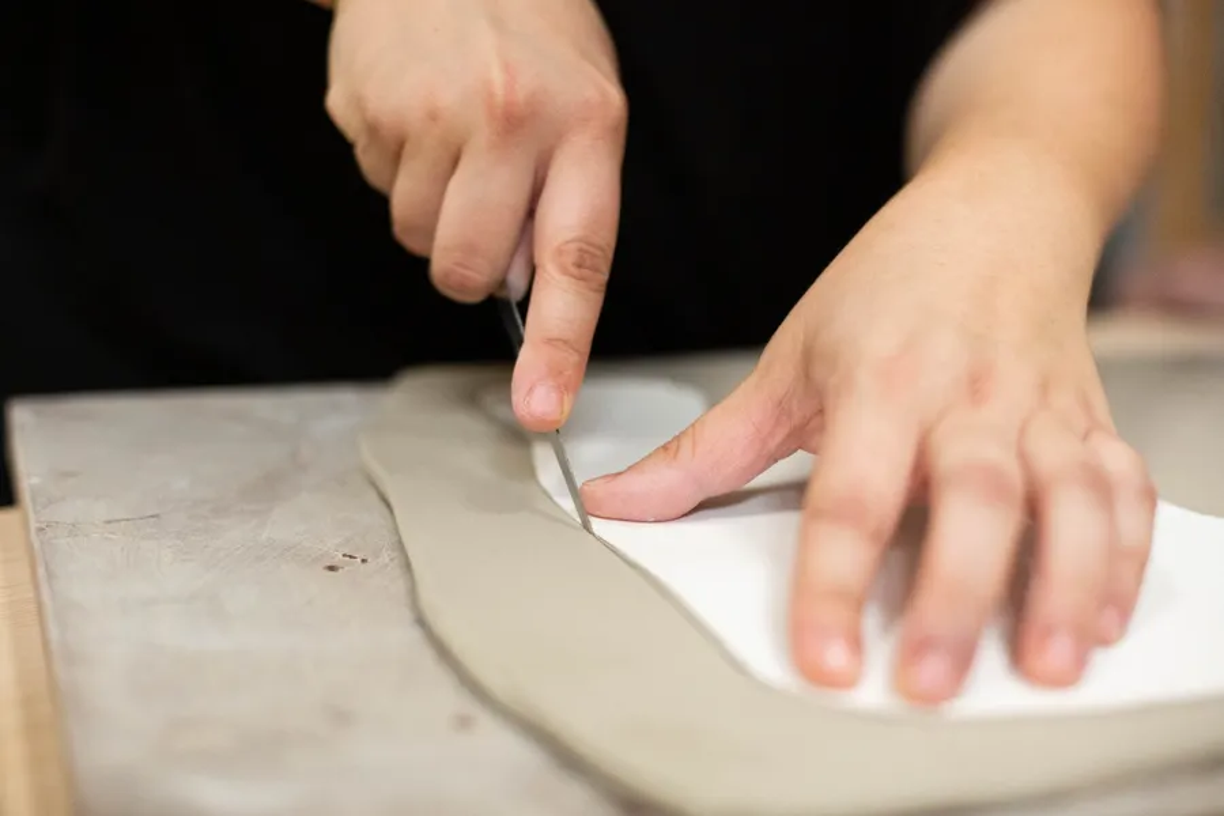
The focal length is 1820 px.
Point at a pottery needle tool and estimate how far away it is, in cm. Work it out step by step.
Position in the image: (554, 435)
Edge pixels: (502, 289), (592, 533)
Size in pixels = √((592 - 502)² + (533 - 289)²) = 260 px
Physical size ≈ 7.5 cm
Depth = focal length × physical size / size in pixels = 1820 × 7.5 / 260 = 52.5 cm
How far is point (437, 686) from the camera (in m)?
0.390
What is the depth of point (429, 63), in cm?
48.6
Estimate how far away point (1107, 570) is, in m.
0.407
